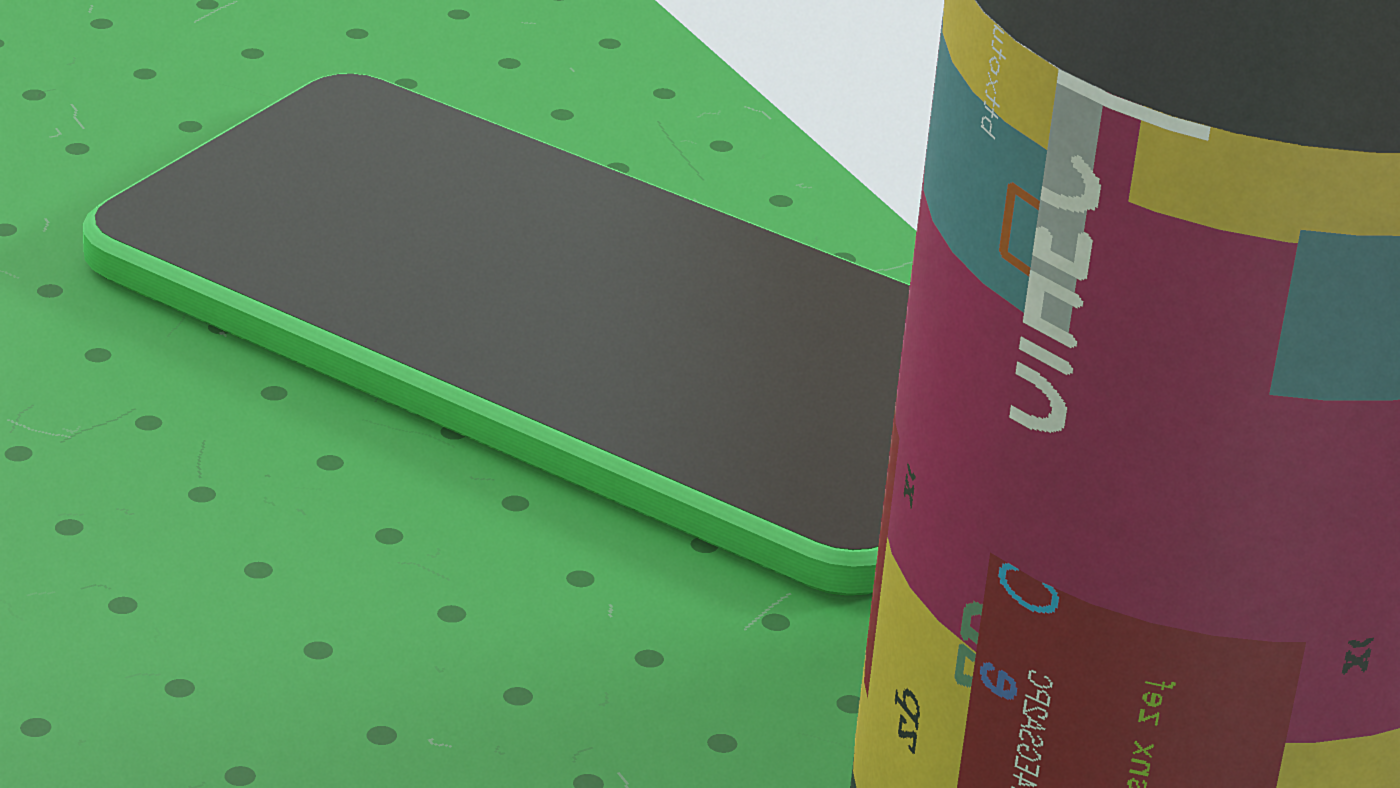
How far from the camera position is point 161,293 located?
58.1 centimetres

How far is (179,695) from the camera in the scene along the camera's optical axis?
1.637 feet

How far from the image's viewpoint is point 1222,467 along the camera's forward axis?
1.191 feet

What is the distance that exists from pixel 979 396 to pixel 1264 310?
3.8 centimetres

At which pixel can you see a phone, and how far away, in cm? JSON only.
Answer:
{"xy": [540, 313], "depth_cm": 57.5}

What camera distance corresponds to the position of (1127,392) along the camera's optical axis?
1.190 ft

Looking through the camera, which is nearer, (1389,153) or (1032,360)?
(1389,153)

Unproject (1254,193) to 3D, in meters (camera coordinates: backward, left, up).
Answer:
(-0.346, -0.054, 0.020)

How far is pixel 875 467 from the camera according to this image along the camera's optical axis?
0.544m

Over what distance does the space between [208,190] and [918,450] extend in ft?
0.775

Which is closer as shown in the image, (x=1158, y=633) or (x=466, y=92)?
(x=1158, y=633)

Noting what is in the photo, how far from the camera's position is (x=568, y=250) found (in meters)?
0.592

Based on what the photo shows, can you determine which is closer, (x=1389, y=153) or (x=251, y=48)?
(x=1389, y=153)

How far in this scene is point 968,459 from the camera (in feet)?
1.255

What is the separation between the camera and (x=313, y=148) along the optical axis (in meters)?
0.614

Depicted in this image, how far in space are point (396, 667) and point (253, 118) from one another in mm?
148

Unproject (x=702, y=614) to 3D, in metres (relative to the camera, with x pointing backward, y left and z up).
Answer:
(-0.523, 0.000, -0.032)

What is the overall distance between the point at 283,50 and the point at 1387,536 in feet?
1.107
